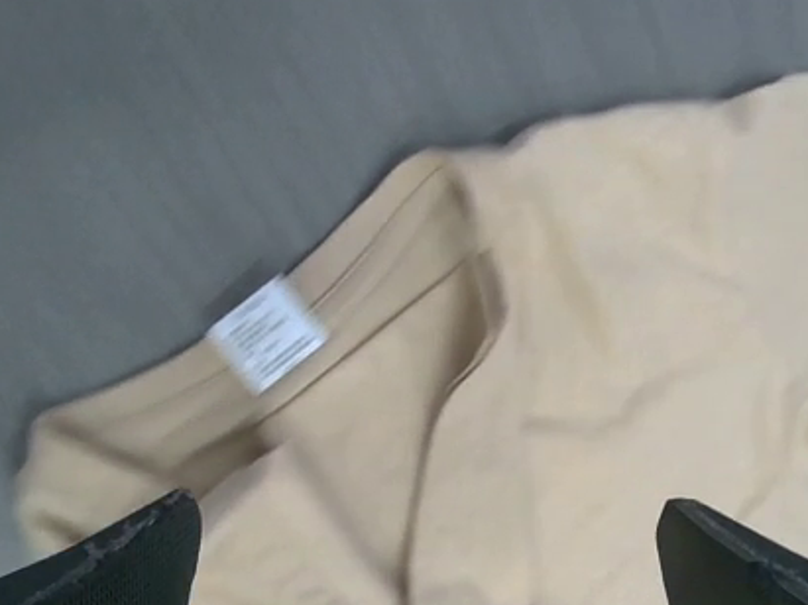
From the camera's view, to reach the tan cloth at (604,317), which way must the white care label at (268,332) travel horizontally? right
Looking at the gripper camera image, is the white care label at (268,332) narrower than 0.02 m? no
